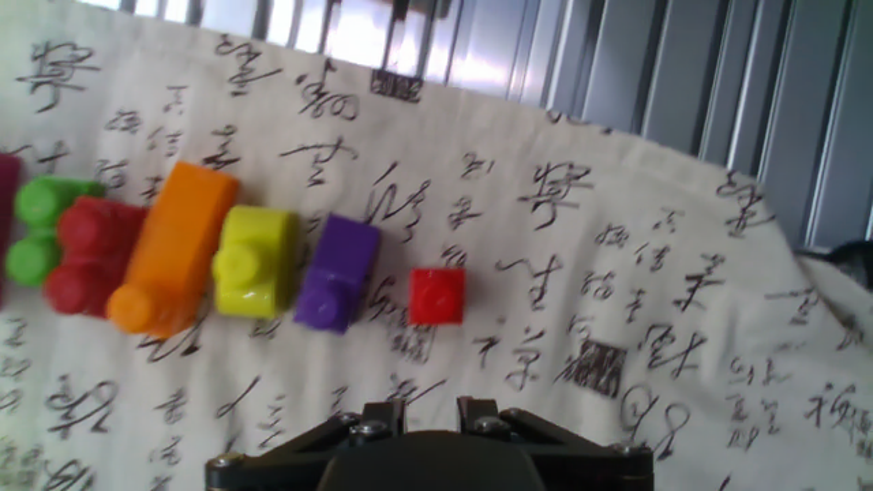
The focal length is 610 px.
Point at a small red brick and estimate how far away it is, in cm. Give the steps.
Pixel: (438, 295)
Edges: (437, 268), (437, 325)
Apparent span = 325 - 268 = 57 px
True span: about 3.1 cm
Depth = focal length * true span / apparent span = 610 * 3.1 / 57 = 33.2 cm
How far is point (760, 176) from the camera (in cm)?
39.3
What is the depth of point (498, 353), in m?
0.379
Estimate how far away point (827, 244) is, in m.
0.395
